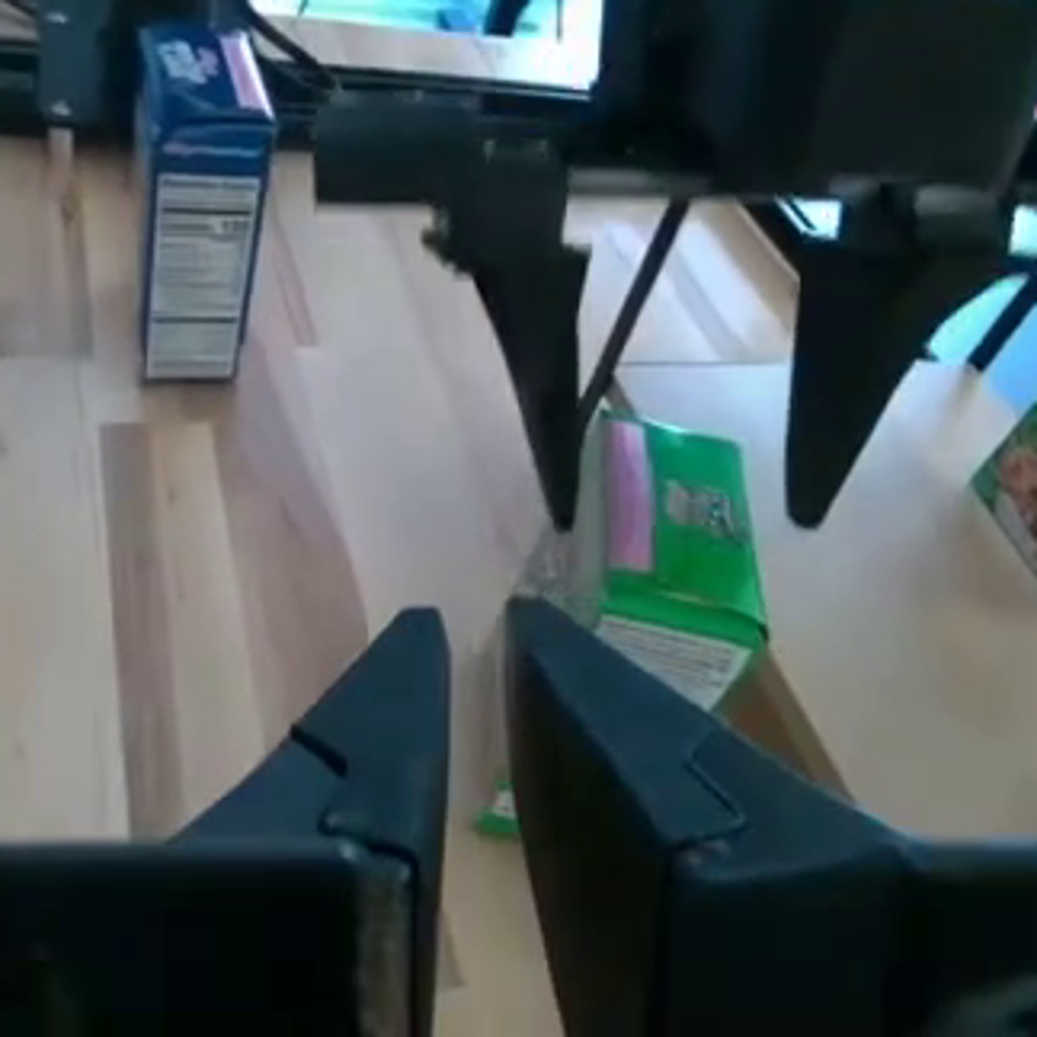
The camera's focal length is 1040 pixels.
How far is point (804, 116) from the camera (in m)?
0.171
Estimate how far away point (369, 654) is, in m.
0.089
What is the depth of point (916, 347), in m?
0.236
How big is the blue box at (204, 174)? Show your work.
Real span ~ 13.7 cm
Endpoints: (204, 27), (204, 379)
Span in the image = 379 - 27 = 352 px
